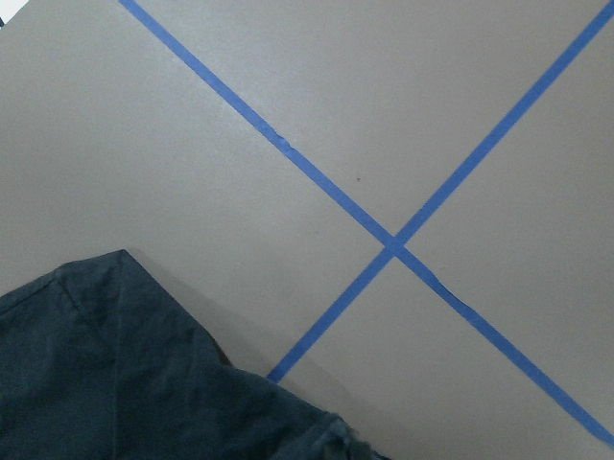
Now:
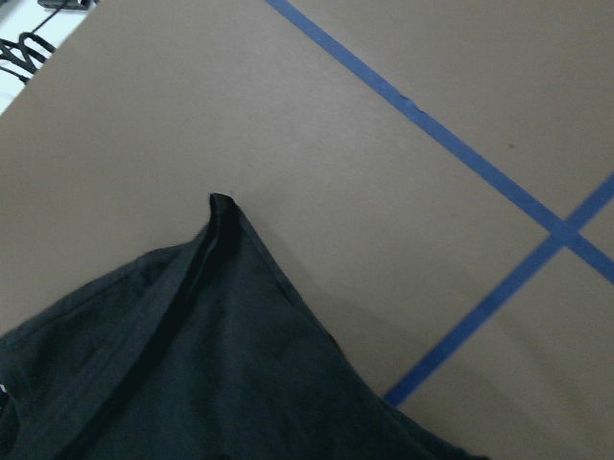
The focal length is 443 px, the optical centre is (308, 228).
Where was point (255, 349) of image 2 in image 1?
[160, 344]
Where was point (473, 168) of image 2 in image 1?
[331, 195]
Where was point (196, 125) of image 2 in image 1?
[104, 152]
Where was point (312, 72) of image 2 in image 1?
[205, 110]
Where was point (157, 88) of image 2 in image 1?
[67, 117]
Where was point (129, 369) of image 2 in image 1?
[50, 367]
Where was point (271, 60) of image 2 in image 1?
[170, 98]
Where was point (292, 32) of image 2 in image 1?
[188, 73]
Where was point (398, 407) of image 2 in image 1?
[274, 382]
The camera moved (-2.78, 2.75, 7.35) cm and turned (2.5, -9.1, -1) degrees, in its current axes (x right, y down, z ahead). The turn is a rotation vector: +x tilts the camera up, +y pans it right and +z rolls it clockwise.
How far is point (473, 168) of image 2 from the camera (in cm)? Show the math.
In image 1: (331, 195)
Lens distortion: small
Corrected for the turn = (331, 195) rotated by (-2.5, 9.1, 1) degrees = (403, 215)
Parallax in x = 403 − 473 = -70 px
Pixels from centre = 403 − 308 = 95 px
Depth = (focal length × move right − pixels from centre × move ahead) ÷ parallax = (443 × (-2.78) − 95 × 7.35) ÷ (-70) = (-1231.54 − 698.25) ÷ (-70) = -1929.79 ÷ (-70) = 27.6 cm
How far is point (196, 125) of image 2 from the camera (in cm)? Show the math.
In image 1: (104, 152)
Lens distortion: small
Corrected for the turn = (104, 152) rotated by (-2.5, 9.1, 1) degrees = (186, 173)
Parallax in y = 173 − 125 = 48 px
Pixels from centre = 173 − 228 = -55 px
Depth = (focal length × move down − pixels from centre × move ahead) ÷ parallax = (443 × 2.75 − (-55) × 7.35) ÷ 48 = (1218.25 − (-404.25)) ÷ 48 = 1622.5 ÷ 48 = 33.8 cm
